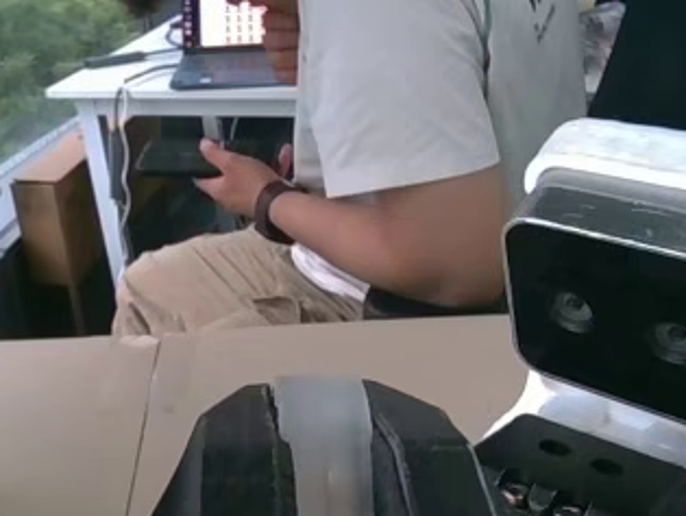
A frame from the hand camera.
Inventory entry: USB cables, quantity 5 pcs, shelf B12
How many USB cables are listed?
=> 5 pcs
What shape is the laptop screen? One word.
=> rectangular
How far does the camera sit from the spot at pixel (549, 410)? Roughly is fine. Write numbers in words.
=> nineteen centimetres
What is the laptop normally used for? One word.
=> computing
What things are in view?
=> seated person, laptop, white table, cardboard box, camera, black gripper
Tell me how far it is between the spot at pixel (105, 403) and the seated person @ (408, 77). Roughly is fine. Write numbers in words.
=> thirty-seven centimetres
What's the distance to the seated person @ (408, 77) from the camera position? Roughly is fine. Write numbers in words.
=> seventy-four centimetres
